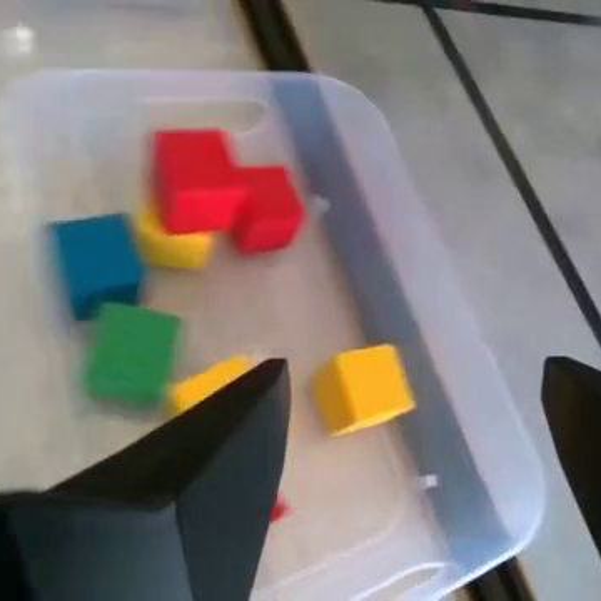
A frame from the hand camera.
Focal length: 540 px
**Question:** Viewed in portrait after an anticlockwise quarter-turn, does the blue block at (99, 261) lie toward the bottom or top?
**Answer:** Bottom

**Question:** On the horizontal interval spanning the centers of the blue block at (99, 261) and the red block at (199, 189), which end, left or right, is the blue block at (99, 261) at?
**Answer:** Left

